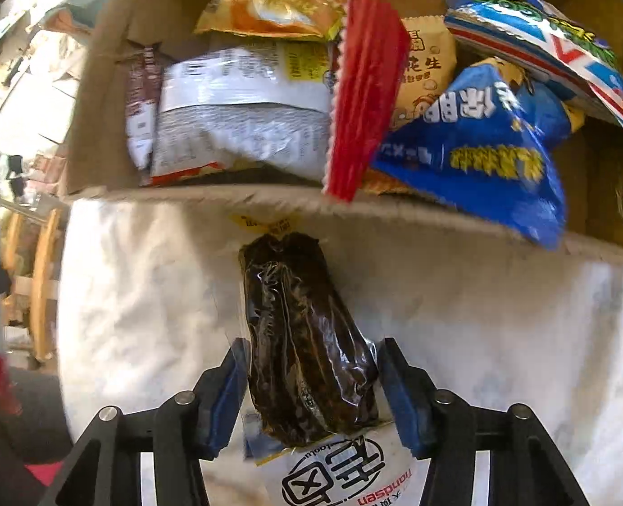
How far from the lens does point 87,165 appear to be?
103 millimetres

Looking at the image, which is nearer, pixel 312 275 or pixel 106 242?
pixel 312 275

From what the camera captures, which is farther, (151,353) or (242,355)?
(151,353)

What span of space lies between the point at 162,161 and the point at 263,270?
73mm

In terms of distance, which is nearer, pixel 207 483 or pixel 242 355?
pixel 242 355

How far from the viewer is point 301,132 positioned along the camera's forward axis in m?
0.120

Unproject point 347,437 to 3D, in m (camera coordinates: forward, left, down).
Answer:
(0.093, -0.014, 0.074)

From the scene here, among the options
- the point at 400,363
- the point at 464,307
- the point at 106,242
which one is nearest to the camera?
the point at 400,363

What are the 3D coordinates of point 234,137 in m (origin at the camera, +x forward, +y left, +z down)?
(0.111, 0.034, -0.051)

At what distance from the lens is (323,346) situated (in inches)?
3.73

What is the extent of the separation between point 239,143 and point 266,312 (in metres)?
0.073

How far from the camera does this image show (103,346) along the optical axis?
0.173 m

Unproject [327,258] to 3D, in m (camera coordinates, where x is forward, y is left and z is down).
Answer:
(0.138, -0.008, 0.003)

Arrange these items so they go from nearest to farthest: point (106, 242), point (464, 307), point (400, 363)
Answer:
point (400, 363), point (464, 307), point (106, 242)

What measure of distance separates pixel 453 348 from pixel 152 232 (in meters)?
0.199

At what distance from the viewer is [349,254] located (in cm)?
13.6

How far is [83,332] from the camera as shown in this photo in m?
0.186

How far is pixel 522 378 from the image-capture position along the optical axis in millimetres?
95

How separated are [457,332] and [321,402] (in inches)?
2.76

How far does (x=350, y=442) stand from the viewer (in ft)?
0.305

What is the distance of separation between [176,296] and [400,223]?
0.136 m

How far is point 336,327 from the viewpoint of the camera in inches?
3.91

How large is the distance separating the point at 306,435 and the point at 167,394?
10.8cm
